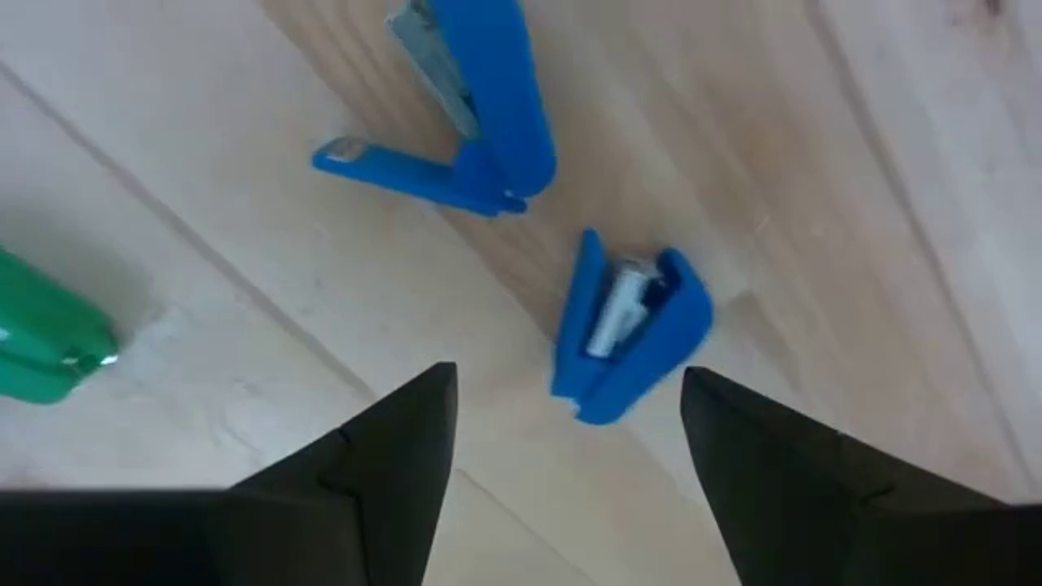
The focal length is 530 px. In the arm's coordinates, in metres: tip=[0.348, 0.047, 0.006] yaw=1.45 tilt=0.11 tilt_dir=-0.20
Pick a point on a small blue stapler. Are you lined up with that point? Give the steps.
Small blue stapler: pixel (639, 310)
Where the gripper would land: (569, 355)
Offset right in the image ≈ 0.014 m
Offset up in the image ≈ 0.012 m
Image right, in the arm's axes = (cos(yaw), sin(yaw)) = (cos(1.45), sin(1.45)) = (0.121, 0.993)
Image up, in the arm's axes = (-sin(yaw), cos(yaw)) = (-0.993, 0.121)
Move = offset right × image right + offset up × image up = 0.014 × (0.121, 0.993) + 0.012 × (-0.993, 0.121) = (-0.010, 0.015) m
New position = tip + move = (0.348, 0.047) + (-0.010, 0.015) = (0.338, 0.062) m
Distance to move = √((-0.010)² + 0.015²) = 0.018 m
Lined up (within 0.02 m)? 0.018 < 0.02, so yes
